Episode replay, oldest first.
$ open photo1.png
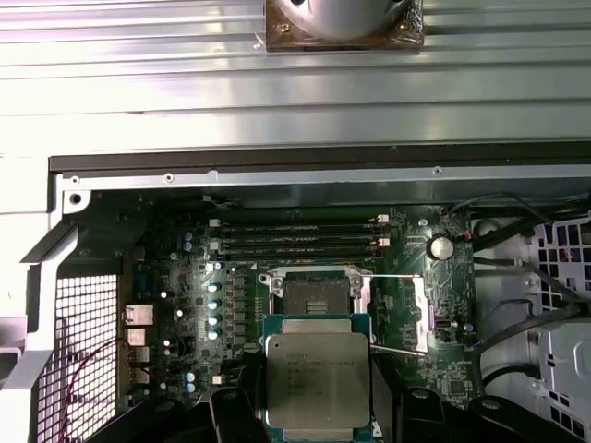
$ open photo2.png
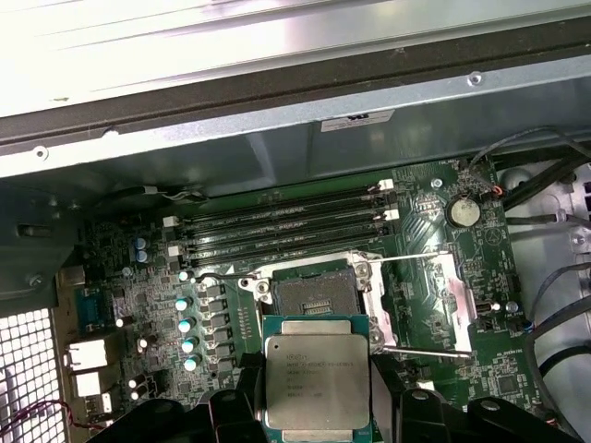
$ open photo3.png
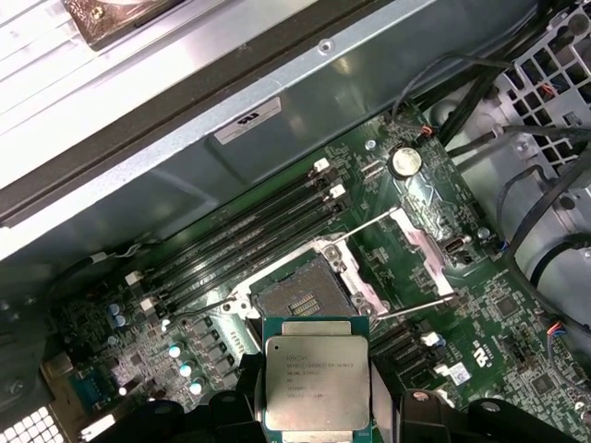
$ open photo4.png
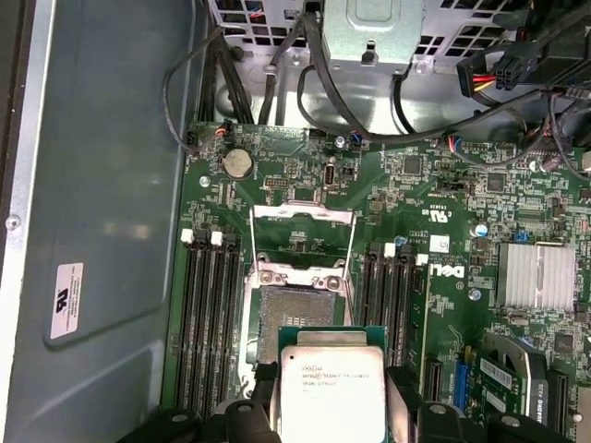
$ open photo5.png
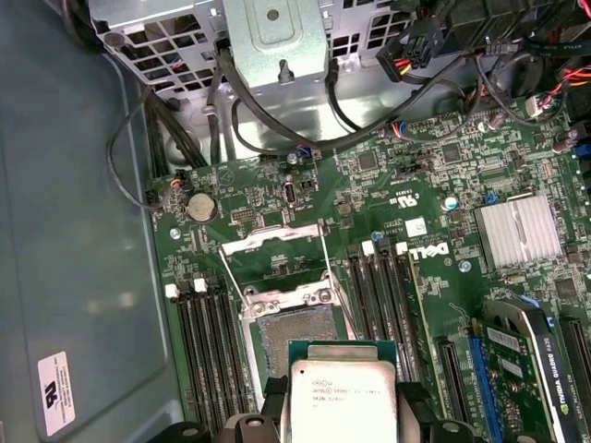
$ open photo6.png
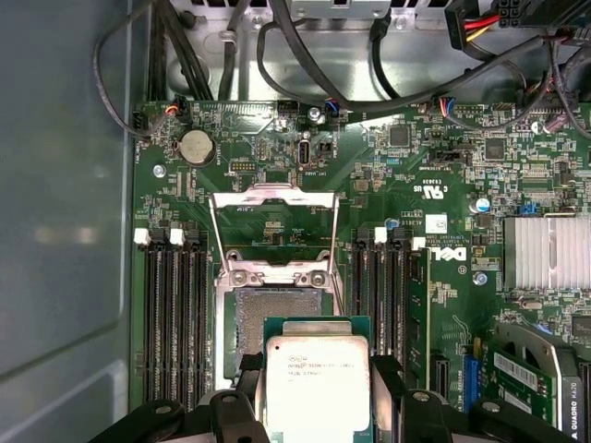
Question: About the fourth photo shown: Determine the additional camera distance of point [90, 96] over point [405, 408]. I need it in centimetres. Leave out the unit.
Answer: 4.0

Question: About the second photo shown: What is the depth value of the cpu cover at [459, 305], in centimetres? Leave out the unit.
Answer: 20.5

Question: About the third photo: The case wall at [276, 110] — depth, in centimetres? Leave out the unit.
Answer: 15.3

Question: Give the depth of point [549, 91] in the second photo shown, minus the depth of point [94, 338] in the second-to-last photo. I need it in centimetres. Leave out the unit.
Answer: -3.7

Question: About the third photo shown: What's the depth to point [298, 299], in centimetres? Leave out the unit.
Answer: 25.5

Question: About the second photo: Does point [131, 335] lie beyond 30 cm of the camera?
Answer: no

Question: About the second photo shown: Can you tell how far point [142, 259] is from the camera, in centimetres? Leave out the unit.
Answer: 25.7

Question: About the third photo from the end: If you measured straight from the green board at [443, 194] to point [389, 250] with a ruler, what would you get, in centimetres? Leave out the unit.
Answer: 6.0

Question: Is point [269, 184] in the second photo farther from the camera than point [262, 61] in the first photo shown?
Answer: no

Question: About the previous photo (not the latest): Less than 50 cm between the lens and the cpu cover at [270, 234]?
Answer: yes

